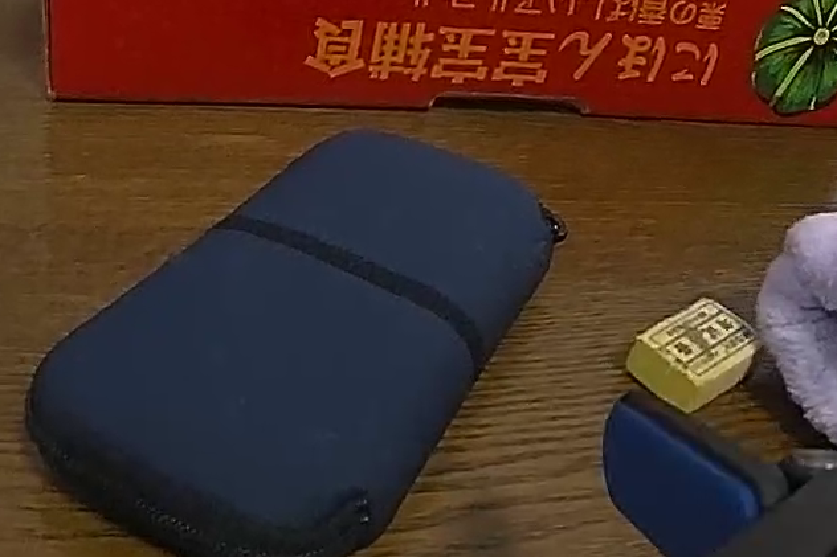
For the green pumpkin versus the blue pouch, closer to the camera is the blue pouch.
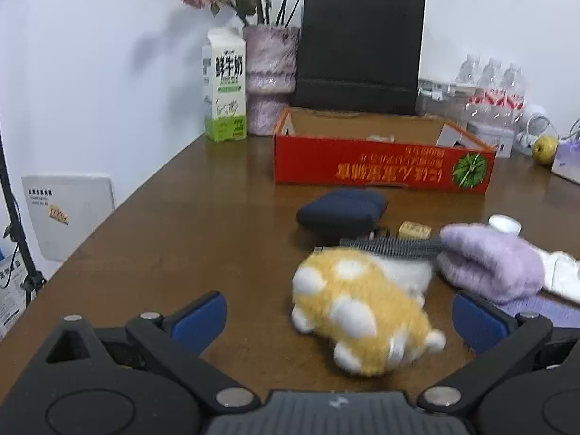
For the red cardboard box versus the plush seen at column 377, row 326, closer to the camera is the plush.
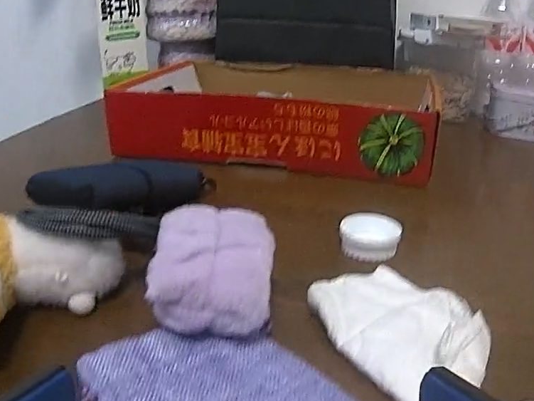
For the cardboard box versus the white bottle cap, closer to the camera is the white bottle cap.
